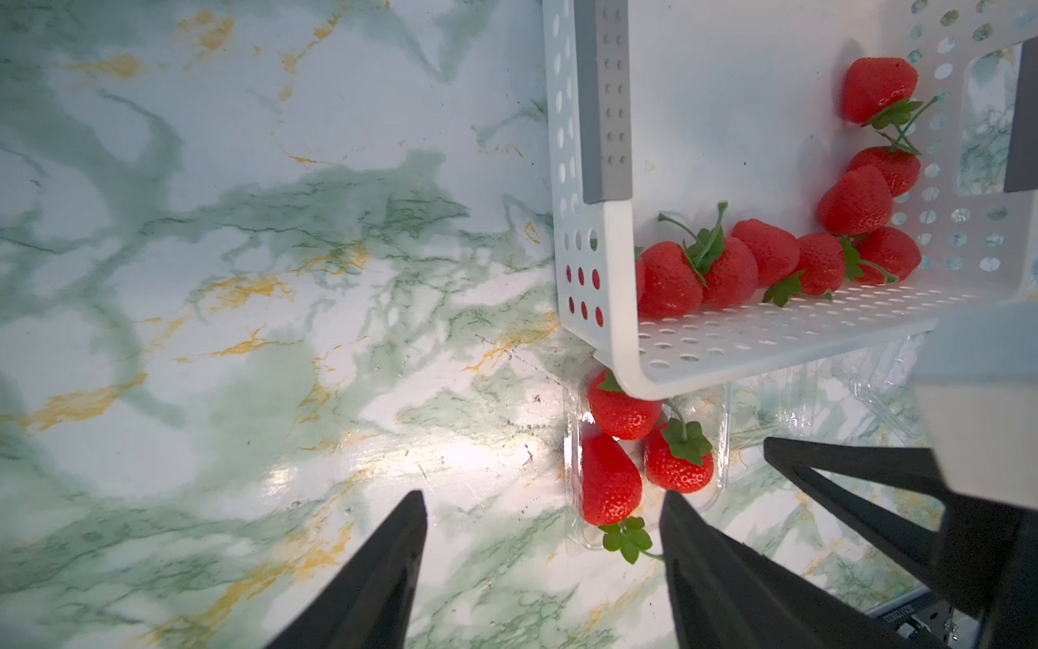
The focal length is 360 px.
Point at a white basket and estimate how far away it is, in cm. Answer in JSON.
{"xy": [740, 136], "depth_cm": 23.2}
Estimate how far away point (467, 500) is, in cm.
20.0
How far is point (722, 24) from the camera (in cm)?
21.6
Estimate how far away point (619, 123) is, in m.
0.112
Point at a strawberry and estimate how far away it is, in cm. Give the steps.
Location: (625, 415)
Edge pixels: (588, 390), (651, 428)
Span in the image = √((651 - 588)² + (428 - 390)²) = 74 px
Real span ≈ 3.9 cm
Depth = focal length × real span / span in the image = 360 × 3.9 / 74 = 19.0 cm
